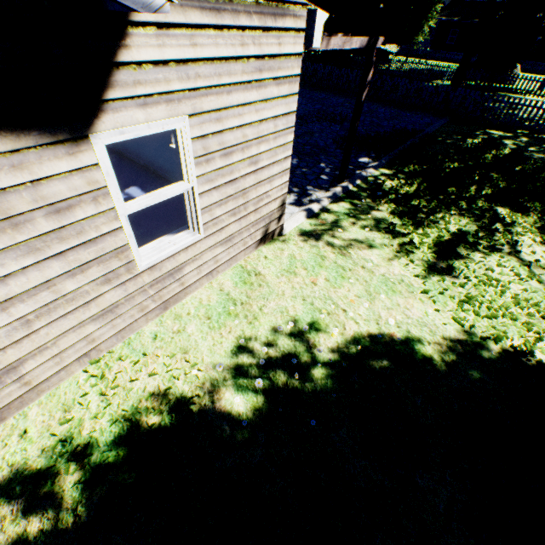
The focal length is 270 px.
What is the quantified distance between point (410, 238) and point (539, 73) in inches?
1993

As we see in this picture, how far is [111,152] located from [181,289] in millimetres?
6864

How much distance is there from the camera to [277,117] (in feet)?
13.3

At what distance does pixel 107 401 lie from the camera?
320cm

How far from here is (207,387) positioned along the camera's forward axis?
11.1ft

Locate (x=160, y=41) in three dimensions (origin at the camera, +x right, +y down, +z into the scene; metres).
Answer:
(-0.99, -2.05, 2.42)

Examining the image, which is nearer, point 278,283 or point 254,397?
point 254,397

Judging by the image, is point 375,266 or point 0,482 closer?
point 0,482

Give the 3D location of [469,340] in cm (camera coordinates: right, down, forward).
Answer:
(301, 103, 416)

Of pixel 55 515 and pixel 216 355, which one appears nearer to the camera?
pixel 55 515

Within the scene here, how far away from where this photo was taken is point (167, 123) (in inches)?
110

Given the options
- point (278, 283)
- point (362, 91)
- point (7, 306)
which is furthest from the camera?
point (362, 91)

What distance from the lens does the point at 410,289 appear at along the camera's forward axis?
4895mm

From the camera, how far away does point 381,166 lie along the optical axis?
9.02 metres

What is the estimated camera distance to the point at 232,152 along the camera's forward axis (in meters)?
3.71

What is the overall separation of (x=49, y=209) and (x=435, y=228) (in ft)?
23.2

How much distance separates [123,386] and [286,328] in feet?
7.40

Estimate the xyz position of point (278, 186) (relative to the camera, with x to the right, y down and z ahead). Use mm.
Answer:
(100, -1566, 4938)

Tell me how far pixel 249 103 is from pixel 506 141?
1406 cm

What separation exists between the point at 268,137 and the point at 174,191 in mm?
1763

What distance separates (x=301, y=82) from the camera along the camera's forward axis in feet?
61.7

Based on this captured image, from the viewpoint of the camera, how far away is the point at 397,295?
15.6 feet

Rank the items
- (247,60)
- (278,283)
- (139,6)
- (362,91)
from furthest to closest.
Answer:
(362,91) > (278,283) > (247,60) > (139,6)
